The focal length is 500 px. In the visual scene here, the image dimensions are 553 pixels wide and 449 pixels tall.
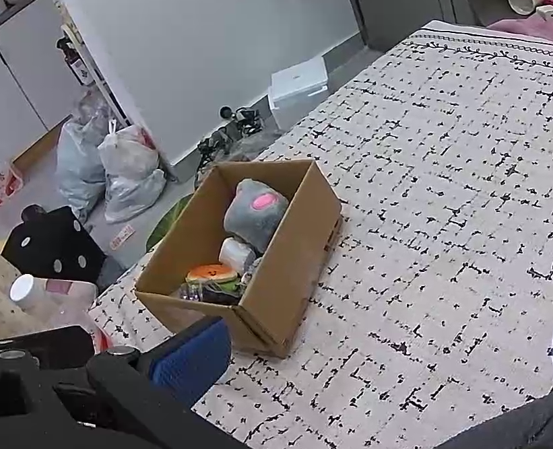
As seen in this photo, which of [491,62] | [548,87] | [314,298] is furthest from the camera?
[491,62]

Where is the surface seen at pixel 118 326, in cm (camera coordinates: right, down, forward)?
(-21.0, 13.2, 62.9)

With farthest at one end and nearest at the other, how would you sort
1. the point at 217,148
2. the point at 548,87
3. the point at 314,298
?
the point at 217,148 > the point at 548,87 > the point at 314,298

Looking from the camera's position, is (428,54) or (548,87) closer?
(548,87)

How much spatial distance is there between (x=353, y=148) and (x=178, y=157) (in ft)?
3.630

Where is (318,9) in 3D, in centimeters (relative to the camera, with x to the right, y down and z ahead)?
(12.9, -78.8, 173.4)

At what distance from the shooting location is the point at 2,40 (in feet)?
7.068

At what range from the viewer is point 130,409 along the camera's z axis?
0.074 meters

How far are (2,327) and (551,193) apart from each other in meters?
0.835

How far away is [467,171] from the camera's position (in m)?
0.556

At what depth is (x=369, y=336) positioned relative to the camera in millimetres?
462

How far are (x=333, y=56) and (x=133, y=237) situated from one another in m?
0.988

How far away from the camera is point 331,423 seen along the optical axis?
412mm

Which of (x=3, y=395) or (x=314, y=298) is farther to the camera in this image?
(x=314, y=298)

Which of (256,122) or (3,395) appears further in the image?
(256,122)

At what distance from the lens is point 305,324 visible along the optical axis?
0.512 meters

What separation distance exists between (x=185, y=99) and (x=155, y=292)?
1196 millimetres

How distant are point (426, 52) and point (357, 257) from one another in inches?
16.50

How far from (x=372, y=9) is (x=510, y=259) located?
154.0 centimetres

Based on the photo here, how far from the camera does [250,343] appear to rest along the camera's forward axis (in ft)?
1.584

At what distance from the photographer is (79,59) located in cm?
164.8

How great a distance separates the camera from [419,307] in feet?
1.478

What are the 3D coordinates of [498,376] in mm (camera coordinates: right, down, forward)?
(175, 127, 366)
